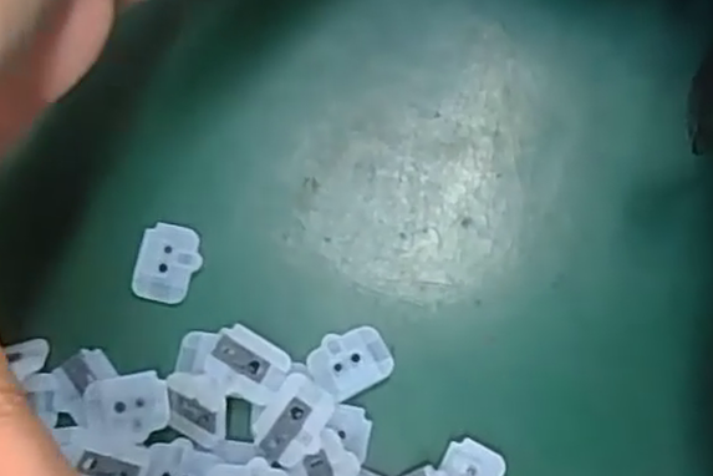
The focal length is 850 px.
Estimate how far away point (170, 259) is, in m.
0.241
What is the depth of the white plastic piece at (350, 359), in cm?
23.4
